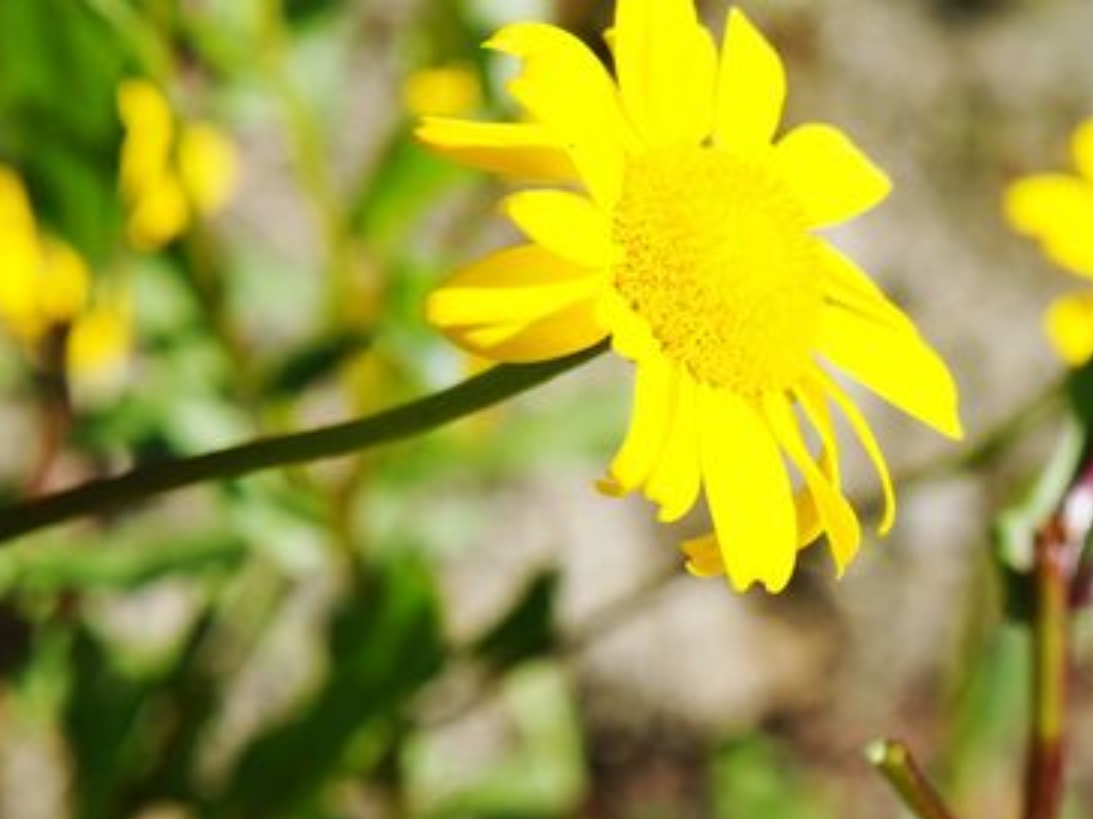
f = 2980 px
Is the yellow disc floret's width under 0.03 m? yes
Please report the distance between the lens and the yellow disc floret. Maybe 0.169 m.
